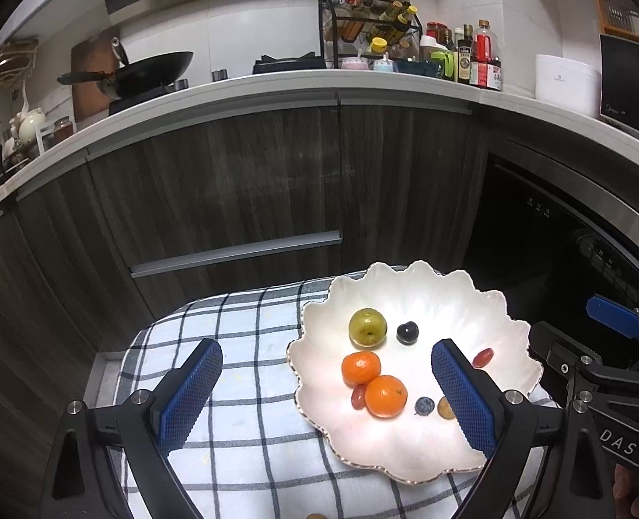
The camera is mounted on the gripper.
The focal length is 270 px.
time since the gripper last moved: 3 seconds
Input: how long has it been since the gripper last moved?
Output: it's been 3 seconds since the gripper last moved.
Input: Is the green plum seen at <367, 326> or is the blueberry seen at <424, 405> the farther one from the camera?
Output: green plum
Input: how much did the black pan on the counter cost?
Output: can't tell from the photo
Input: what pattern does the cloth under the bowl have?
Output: dark checks on white
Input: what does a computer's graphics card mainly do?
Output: it mainly handles rendering images and video for the display.
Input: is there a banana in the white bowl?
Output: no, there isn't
